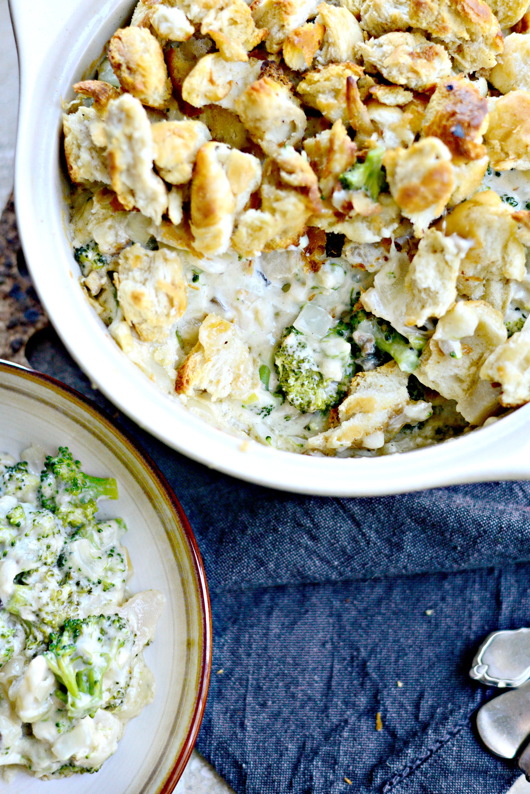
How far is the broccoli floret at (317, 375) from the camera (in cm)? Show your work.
Opposite edges: (302, 332), (302, 411)
True size ≈ 3.3 cm
Apparent size = 411 - 332 = 79 px
Focal length ≈ 1100 px
Depth = focal length * true size / apparent size = 1100 * 3.3 / 79 = 45.9 cm
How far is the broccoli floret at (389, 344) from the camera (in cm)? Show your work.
Opposite edges: (351, 321), (419, 357)
True size ≈ 3.2 cm
Apparent size = sqrt((419 - 351)^2 + (357 - 321)^2) = 77 px
Depth = focal length * true size / apparent size = 1100 * 3.2 / 77 = 45.7 cm
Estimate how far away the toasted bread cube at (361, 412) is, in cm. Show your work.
Opposite edges: (306, 446), (407, 384)
True size ≈ 4.9 cm
Apparent size = sqrt((407 - 306)^2 + (446 - 384)^2) = 119 px
Depth = focal length * true size / apparent size = 1100 * 4.9 / 119 = 45.3 cm
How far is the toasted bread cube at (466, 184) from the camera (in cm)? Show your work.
Opposite edges: (487, 156), (448, 206)
True size ≈ 2.7 cm
Apparent size = sqrt((487 - 448)^2 + (206 - 156)^2) = 63 px
Depth = focal length * true size / apparent size = 1100 * 2.7 / 63 = 47.1 cm
